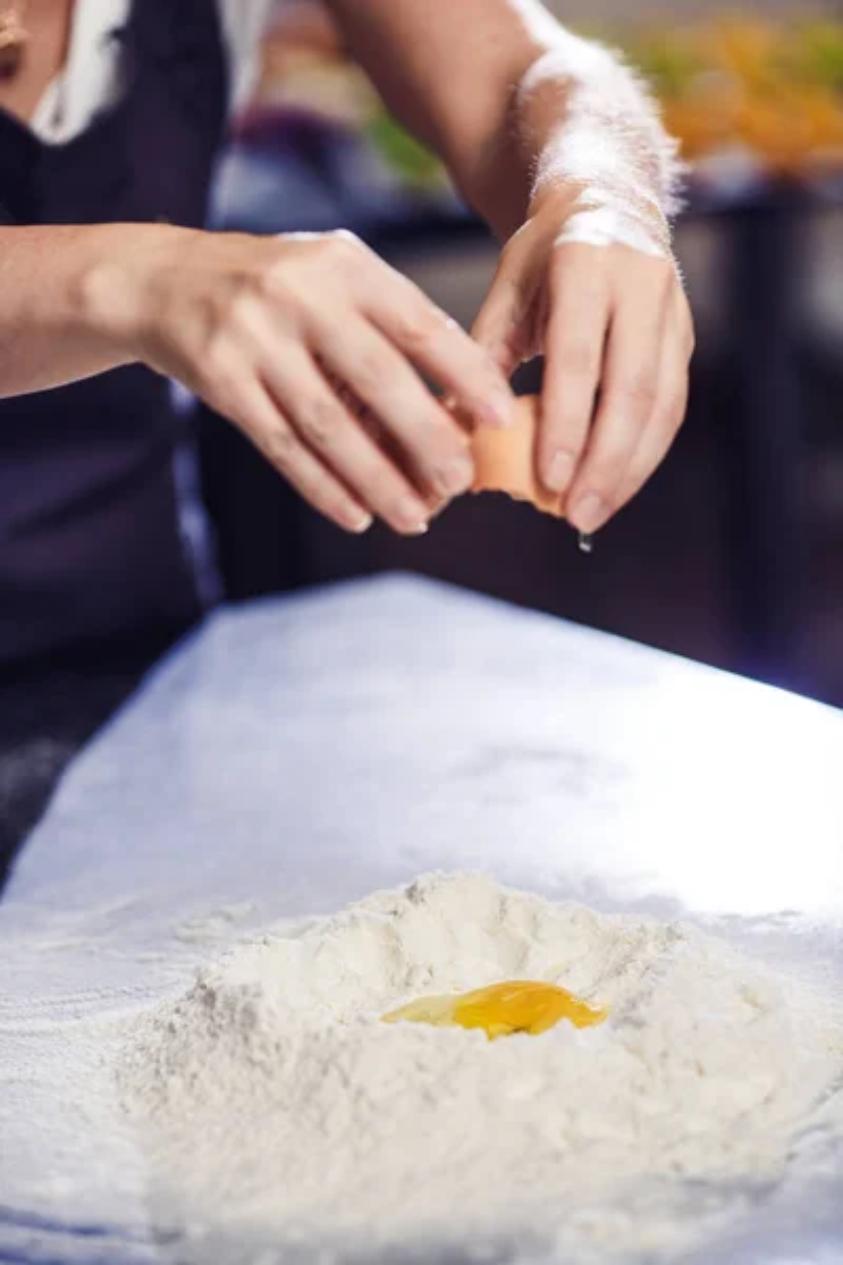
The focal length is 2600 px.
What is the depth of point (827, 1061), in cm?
78.0
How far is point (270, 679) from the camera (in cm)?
123.7
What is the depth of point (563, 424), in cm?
83.4
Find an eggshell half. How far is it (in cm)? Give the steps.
Location: (515, 460)
Endpoints: (517, 401), (544, 513)
Apparent size = √((544 − 517)² + (513 − 401)²) = 115 px
True size ≈ 3.7 cm
Depth = focal length × true size / apparent size = 2600 × 3.7 / 115 = 83.7 cm
